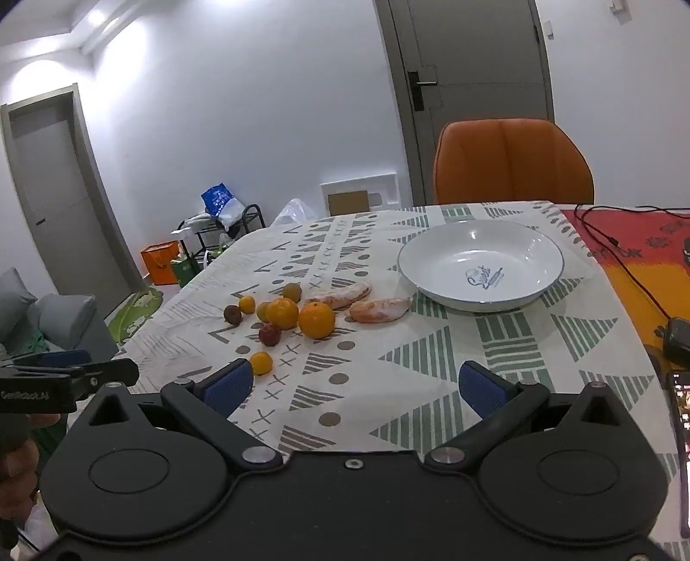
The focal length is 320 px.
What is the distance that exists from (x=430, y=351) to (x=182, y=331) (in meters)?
0.345

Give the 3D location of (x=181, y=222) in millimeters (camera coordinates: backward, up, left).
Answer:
(-2256, 499, 1376)

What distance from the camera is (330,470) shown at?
2.08 inches

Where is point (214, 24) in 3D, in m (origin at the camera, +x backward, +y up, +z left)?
(-1.407, 1.671, 0.900)

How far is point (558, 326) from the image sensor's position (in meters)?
0.288

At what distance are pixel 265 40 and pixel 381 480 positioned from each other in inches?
83.58

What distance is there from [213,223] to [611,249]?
2.191 metres

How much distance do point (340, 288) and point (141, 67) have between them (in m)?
2.560

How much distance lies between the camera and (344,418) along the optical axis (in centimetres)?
25.5

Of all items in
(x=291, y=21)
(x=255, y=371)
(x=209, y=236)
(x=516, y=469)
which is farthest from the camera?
(x=209, y=236)

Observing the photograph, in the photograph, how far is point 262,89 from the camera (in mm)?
1640

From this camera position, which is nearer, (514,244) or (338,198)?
(514,244)

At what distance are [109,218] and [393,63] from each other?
2470mm

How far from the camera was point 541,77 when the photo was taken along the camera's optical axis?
1280 millimetres

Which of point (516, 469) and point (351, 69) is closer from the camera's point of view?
point (516, 469)

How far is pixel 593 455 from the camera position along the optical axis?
0.046 metres

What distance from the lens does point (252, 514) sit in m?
0.040

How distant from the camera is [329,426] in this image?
0.821ft

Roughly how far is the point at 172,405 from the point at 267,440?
0.665ft

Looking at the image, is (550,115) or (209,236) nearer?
(550,115)

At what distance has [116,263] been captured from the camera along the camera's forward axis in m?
2.314

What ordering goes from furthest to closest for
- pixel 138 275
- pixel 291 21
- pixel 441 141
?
1. pixel 138 275
2. pixel 291 21
3. pixel 441 141

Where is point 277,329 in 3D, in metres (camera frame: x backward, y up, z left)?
(-0.368, -0.053, 0.090)
